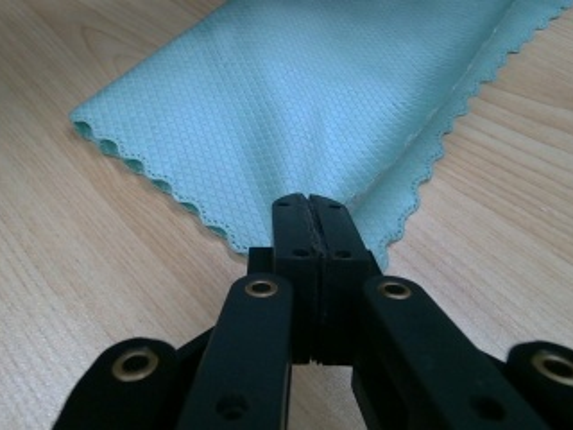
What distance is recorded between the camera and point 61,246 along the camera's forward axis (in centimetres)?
12.2

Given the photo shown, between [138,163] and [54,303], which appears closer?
[54,303]

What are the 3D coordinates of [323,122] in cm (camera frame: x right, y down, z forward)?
(1.4, -3.5, 15.0)

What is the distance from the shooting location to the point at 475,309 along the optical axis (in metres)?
0.12

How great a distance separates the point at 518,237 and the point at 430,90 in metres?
0.07

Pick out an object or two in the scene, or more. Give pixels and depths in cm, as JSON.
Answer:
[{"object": "folded cloth", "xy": [298, 99], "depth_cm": 15.7}]

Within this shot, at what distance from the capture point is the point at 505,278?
0.12 metres

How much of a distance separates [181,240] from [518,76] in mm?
162

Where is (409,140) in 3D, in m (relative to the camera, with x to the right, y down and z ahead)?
(0.048, -0.029, 0.153)

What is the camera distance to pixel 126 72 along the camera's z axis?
160mm

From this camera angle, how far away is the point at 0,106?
0.15 m

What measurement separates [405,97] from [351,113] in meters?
0.03

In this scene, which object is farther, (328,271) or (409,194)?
(409,194)

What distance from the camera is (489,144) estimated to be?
0.15 m

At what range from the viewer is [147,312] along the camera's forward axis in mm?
112

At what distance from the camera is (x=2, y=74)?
16.5cm

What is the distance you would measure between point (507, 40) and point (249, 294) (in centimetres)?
19.0
